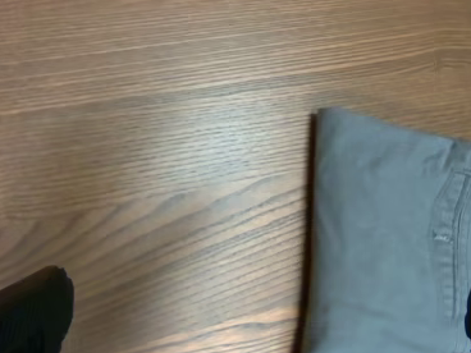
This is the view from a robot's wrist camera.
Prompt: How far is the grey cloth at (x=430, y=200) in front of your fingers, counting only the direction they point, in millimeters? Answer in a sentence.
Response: Along the gripper's pointing direction, the grey cloth at (x=430, y=200) lies ahead of the fingertips by 271 millimeters.

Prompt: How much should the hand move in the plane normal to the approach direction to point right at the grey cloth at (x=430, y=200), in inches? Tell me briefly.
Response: Shift 6 inches to the right and 6 inches down.

